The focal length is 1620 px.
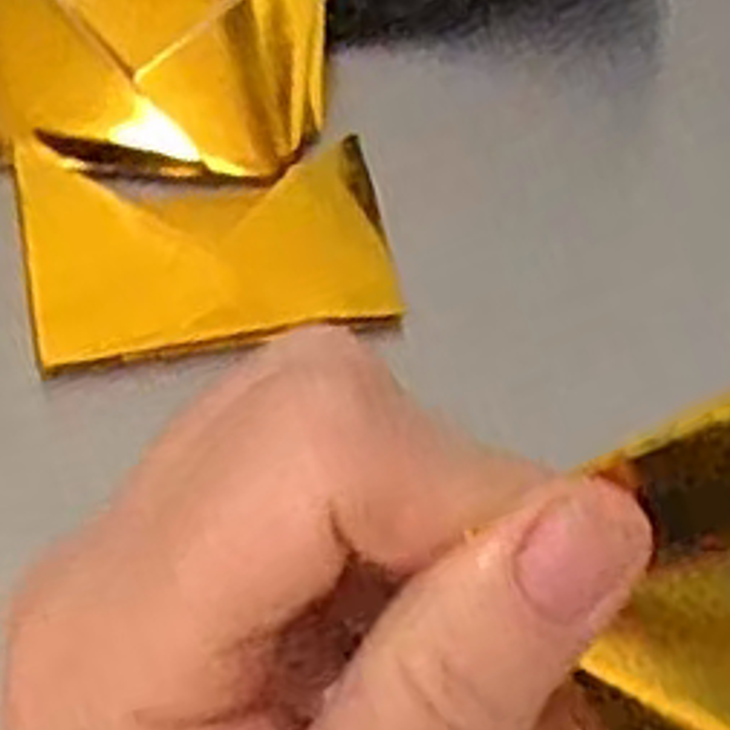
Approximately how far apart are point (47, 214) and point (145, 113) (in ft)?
0.138

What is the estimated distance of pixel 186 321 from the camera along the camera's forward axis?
0.435 meters

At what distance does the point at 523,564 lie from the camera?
18.5cm

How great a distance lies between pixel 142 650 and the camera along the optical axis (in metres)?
0.184

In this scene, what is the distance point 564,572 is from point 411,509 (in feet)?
0.062

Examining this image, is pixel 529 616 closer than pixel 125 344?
Yes

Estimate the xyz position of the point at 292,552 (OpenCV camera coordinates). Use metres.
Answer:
(-0.008, 0.021, 0.182)

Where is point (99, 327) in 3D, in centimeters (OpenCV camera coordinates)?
(-7.2, -1.0, 43.6)

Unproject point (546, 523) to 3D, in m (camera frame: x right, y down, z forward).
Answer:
(0.021, 0.018, 0.186)

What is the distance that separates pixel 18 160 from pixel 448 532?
30.3 cm

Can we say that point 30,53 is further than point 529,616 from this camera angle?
Yes

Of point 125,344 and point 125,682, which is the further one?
point 125,344

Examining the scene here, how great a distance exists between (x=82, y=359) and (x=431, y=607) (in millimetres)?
265

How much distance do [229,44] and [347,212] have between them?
74mm

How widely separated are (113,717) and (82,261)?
268 millimetres

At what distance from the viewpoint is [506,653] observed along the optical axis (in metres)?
0.185

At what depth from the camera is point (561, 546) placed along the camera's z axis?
0.186 m

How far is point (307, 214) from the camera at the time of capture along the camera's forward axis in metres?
0.457

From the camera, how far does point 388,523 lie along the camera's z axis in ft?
0.604

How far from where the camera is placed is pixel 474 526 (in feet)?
0.611

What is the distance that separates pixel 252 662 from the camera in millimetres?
186
